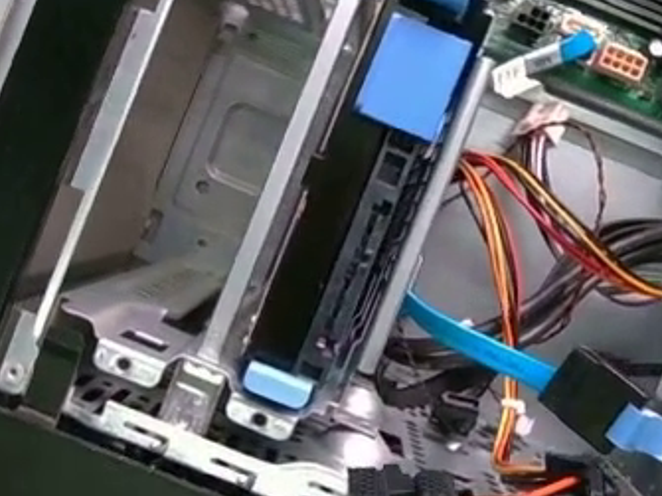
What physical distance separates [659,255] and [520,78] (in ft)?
0.293

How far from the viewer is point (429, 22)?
0.638 ft

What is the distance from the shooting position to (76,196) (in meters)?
0.186

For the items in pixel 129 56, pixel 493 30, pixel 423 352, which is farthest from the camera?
pixel 493 30

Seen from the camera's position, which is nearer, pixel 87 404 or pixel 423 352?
pixel 87 404

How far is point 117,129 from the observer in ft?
0.604

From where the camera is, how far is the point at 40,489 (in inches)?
7.31

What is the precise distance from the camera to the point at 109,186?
0.880 feet

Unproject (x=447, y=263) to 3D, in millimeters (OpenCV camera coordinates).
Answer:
(52, 7, 349)

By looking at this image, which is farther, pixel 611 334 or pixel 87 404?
pixel 611 334

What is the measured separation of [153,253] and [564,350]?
18.9cm

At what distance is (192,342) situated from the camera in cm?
21.8

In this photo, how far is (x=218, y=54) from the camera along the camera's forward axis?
0.346 metres

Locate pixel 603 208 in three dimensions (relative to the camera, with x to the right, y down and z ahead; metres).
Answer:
(0.120, -0.018, 0.340)

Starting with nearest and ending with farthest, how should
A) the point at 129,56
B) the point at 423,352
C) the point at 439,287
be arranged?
the point at 129,56
the point at 423,352
the point at 439,287

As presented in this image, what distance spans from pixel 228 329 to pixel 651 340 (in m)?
0.226

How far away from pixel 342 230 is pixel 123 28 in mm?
71

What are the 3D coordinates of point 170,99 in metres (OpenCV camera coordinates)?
(-0.063, -0.059, 0.309)

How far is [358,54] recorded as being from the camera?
0.196 metres

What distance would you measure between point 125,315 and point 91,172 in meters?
0.051

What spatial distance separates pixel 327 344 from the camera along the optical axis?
201mm

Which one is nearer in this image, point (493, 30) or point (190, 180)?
point (493, 30)
